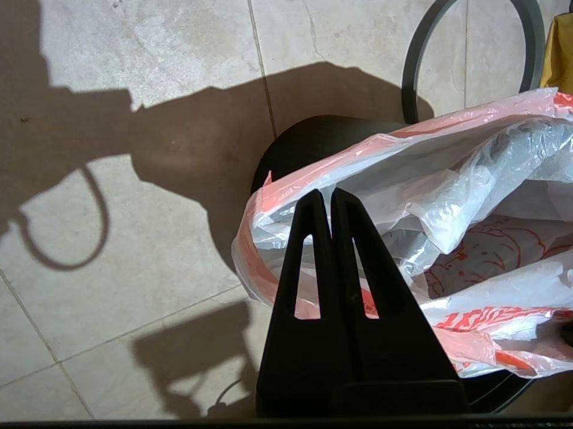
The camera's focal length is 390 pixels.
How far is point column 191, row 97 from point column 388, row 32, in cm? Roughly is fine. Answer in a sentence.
I get 25 cm.
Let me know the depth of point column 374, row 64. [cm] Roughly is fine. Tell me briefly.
48 cm, roughly.
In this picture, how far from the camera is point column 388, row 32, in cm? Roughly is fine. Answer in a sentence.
It's about 47 cm away.
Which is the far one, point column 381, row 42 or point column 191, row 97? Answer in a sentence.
Point column 381, row 42 is farther.
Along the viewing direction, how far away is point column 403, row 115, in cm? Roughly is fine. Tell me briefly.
About 53 cm.
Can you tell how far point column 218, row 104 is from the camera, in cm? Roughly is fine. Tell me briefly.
42 cm, roughly.
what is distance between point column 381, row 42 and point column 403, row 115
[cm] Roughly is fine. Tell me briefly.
About 10 cm.
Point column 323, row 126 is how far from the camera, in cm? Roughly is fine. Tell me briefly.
Depth: 44 cm.
